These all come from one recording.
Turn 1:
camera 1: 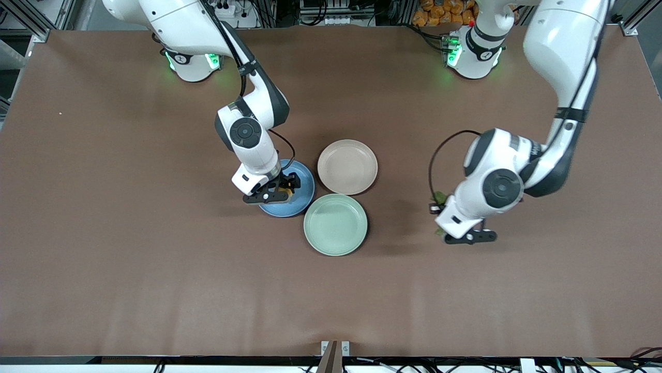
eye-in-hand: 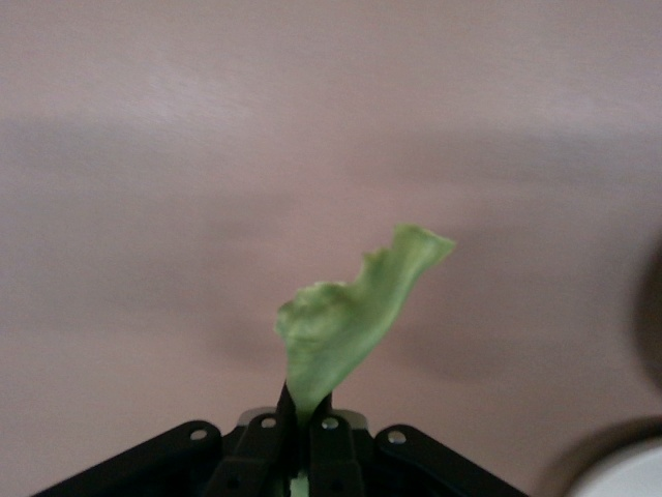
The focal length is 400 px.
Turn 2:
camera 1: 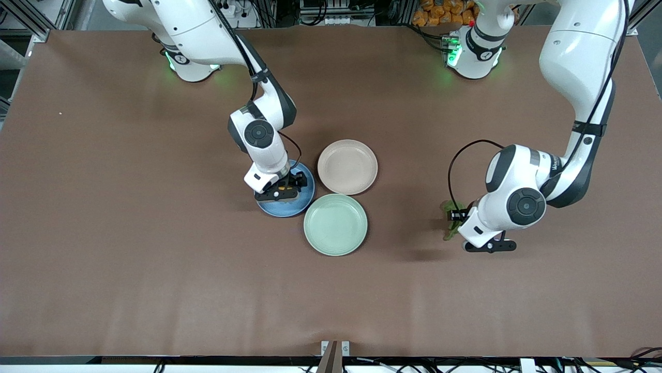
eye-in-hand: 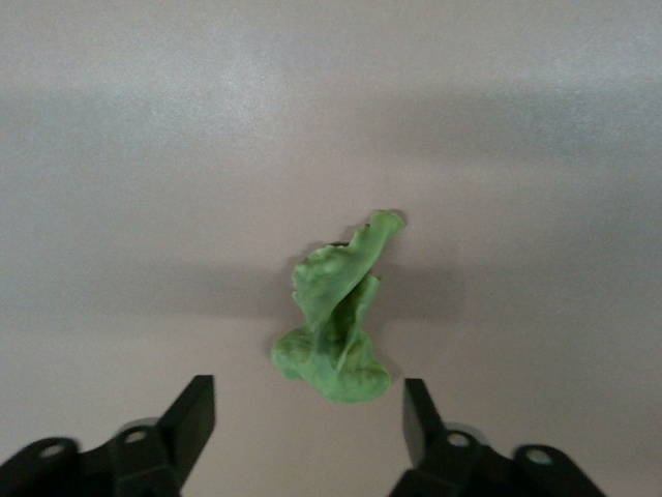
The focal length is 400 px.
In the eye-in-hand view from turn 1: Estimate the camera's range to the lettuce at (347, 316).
Maybe 136mm.
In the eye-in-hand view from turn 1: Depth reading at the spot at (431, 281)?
275mm.
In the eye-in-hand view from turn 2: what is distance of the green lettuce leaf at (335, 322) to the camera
About 225mm from the camera.
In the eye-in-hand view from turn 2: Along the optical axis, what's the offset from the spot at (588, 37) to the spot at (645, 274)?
The gap is 37mm.
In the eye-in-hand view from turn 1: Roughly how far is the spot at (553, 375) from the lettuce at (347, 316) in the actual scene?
~230mm
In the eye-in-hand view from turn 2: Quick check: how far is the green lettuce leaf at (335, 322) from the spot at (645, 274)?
Around 179mm, point to point.
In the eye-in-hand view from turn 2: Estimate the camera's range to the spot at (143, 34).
203mm.
